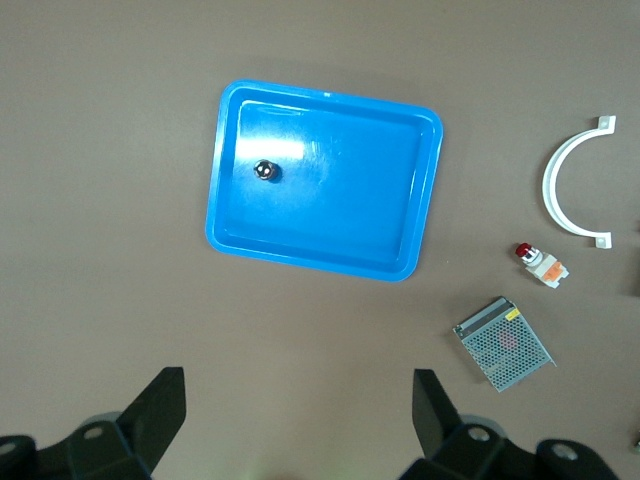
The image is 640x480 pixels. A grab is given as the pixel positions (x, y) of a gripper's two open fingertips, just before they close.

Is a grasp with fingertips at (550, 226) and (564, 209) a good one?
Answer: Yes

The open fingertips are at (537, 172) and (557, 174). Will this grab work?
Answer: Yes

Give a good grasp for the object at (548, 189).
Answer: [[534, 186], [556, 185]]

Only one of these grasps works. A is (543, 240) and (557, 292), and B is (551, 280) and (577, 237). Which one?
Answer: A

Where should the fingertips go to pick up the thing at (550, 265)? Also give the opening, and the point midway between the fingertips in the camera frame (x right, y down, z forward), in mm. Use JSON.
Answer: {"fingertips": [[524, 277], [549, 248]], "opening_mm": 59, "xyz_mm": [339, 29, 611]}

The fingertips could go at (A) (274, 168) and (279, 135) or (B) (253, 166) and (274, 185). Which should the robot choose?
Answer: B

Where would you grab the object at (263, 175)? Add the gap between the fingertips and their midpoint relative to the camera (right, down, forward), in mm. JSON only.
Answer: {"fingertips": [[265, 186], [271, 154]], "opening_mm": 50, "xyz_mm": [-84, -113, 593]}

